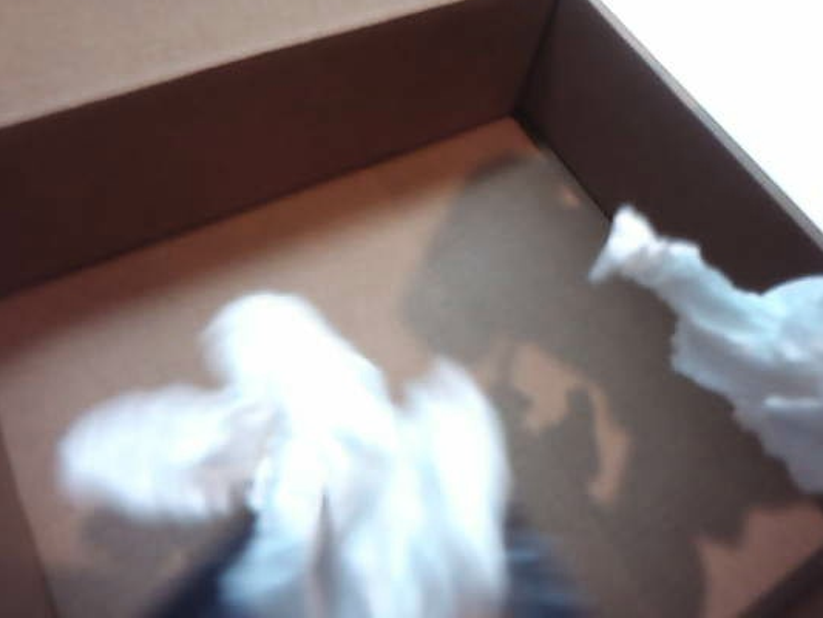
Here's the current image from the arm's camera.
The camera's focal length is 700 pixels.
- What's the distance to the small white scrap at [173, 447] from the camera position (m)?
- ~0.188 m.
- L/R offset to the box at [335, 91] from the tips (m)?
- 0.028 m to the left.
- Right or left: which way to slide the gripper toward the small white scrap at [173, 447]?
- Left.
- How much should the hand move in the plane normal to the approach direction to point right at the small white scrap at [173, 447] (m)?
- 0.066 m to the left, then 0.058 m down.
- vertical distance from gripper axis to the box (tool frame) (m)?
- 0.018 m up.
